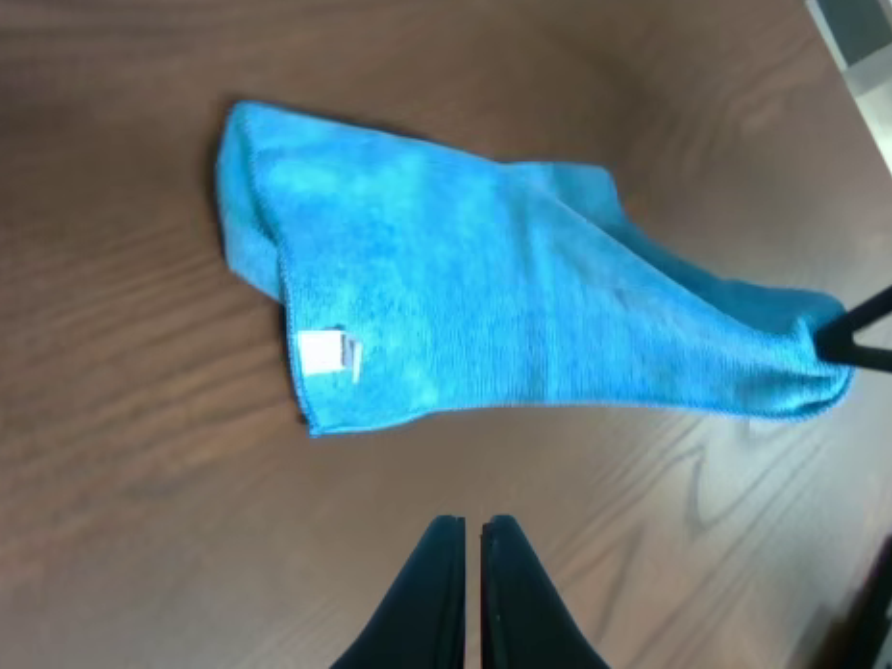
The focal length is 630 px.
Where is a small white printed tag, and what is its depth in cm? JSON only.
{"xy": [329, 348], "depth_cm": 31.2}
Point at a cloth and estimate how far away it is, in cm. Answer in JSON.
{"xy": [460, 268], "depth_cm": 35.9}
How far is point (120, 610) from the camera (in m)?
0.250
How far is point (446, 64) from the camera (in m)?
0.411
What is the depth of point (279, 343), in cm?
31.0
